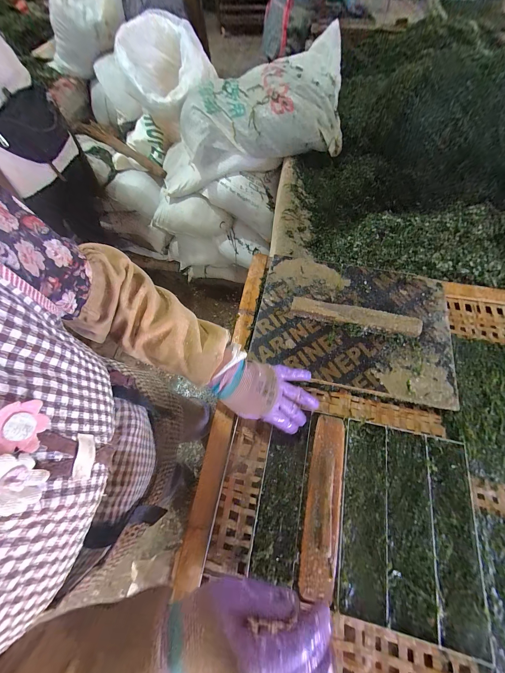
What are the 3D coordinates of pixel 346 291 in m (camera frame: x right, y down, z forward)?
(0.197, -0.094, 0.514)

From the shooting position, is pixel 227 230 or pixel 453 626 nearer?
pixel 453 626

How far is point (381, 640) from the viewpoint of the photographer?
31.7 cm

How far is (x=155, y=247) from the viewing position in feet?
4.975

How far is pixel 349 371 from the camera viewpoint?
0.439 m

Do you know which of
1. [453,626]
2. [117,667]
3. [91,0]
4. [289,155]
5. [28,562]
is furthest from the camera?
[91,0]

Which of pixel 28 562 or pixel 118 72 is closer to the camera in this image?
pixel 28 562

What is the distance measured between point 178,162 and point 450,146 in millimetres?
1051

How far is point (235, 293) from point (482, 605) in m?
1.546

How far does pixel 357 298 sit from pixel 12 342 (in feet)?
1.702

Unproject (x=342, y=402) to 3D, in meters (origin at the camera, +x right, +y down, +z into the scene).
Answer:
(0.163, 0.120, 0.444)

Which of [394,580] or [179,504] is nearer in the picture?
[394,580]

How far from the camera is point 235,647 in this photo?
192 mm

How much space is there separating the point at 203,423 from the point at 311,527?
707 mm

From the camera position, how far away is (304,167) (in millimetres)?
919

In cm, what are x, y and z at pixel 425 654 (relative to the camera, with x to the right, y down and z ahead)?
(21.9, 40.3, 31.1)

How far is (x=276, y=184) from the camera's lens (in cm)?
106.6

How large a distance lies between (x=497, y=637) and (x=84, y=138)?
2.062m

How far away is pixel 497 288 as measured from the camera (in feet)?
1.800

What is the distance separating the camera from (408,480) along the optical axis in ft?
1.241

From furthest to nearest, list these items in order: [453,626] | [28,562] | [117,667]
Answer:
[453,626] > [117,667] > [28,562]

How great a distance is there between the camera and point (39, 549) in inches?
6.99

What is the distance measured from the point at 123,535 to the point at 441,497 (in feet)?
1.578
